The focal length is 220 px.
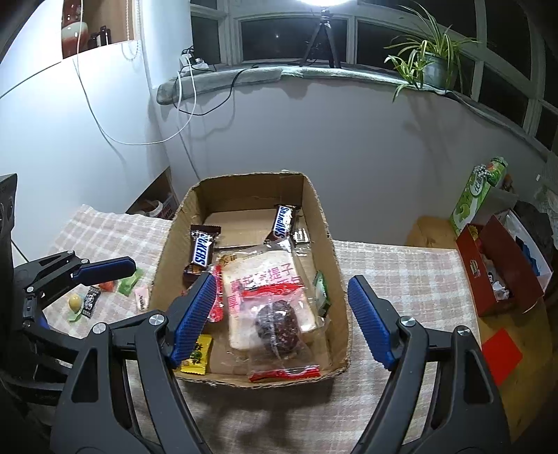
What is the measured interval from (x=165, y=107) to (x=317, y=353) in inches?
29.51

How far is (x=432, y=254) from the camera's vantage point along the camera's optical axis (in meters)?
0.249

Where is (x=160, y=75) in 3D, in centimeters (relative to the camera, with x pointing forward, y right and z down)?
(52.7, -41.2, -49.5)

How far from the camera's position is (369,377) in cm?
15.2

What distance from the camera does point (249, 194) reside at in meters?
0.312

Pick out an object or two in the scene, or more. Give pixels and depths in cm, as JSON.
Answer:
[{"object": "bagged bread", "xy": [245, 275], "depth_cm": 19.6}, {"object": "cardboard box", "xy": [327, 241], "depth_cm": 20.9}]

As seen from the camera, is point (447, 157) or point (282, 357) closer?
point (282, 357)

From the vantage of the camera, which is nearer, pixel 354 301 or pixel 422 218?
pixel 354 301

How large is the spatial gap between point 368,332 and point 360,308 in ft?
0.049

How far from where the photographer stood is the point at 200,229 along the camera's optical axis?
0.869ft

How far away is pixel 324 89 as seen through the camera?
1.514 ft

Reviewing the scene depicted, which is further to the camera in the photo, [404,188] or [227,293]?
[404,188]

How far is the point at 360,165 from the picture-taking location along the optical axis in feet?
1.915

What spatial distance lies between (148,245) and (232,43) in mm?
1242

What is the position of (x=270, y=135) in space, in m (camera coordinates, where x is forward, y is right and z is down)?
(0.581, -0.029, -0.242)

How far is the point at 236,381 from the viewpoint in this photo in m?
0.126

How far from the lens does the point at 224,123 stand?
578mm

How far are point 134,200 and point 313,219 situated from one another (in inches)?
23.57
